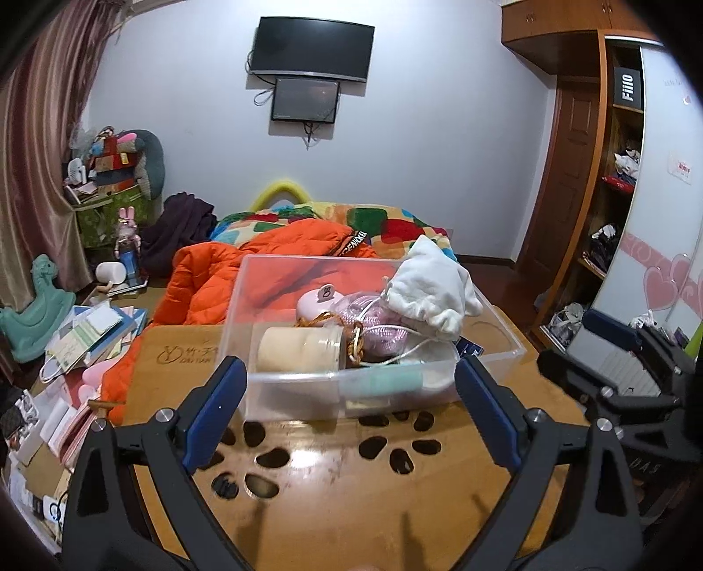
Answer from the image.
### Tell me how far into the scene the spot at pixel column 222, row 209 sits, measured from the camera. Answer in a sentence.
From where the picture was taken, the spot at pixel column 222, row 209 is about 1.65 meters away.

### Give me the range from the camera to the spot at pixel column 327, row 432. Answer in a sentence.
The z-distance from the camera to the spot at pixel column 327, row 432 is 0.20 meters.

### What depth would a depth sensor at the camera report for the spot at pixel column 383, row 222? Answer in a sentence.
The estimated depth of the spot at pixel column 383, row 222 from the camera is 0.99 meters.

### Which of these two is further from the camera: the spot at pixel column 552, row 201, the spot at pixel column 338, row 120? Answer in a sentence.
Seen from the camera, of the spot at pixel column 552, row 201 and the spot at pixel column 338, row 120 the further one is the spot at pixel column 552, row 201.

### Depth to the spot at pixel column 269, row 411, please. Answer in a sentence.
The spot at pixel column 269, row 411 is at a depth of 0.19 meters.

